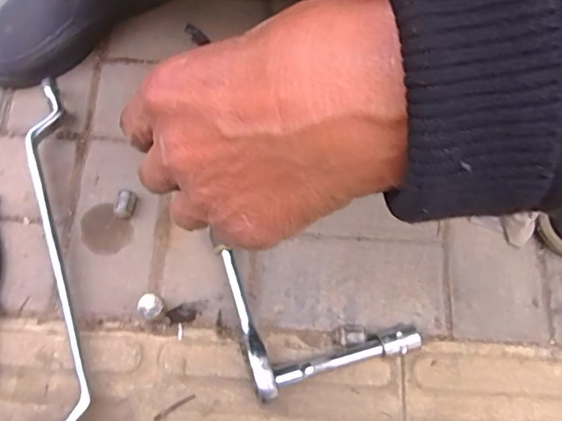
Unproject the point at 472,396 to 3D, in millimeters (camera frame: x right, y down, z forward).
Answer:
(184, 179, 517)

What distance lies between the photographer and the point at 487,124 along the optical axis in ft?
0.421

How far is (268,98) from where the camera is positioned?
153 millimetres

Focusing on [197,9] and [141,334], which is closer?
[141,334]

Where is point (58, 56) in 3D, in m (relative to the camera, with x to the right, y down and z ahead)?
(-0.254, -0.175, 0.547)

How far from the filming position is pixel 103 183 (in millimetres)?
544

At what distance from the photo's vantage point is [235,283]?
49.9 cm

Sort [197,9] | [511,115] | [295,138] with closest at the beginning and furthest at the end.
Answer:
[511,115] < [295,138] < [197,9]

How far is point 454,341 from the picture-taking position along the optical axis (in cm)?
53.0

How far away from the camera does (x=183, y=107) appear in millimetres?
175

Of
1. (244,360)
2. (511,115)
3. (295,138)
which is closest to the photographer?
(511,115)

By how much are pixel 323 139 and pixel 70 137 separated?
1.589 feet

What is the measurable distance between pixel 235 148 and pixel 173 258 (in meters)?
0.387

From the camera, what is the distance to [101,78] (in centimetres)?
57.6

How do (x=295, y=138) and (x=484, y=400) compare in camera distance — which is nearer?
(x=295, y=138)

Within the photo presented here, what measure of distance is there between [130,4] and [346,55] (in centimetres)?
51.2

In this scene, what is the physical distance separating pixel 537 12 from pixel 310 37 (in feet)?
0.189

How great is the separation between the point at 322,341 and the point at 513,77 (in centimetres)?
42.9

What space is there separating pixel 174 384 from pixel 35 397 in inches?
5.31

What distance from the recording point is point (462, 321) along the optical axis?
535 millimetres

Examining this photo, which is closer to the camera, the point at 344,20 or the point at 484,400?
the point at 344,20

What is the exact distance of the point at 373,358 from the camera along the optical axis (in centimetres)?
51.1

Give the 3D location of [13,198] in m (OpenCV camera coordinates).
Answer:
(-0.294, -0.015, 0.532)
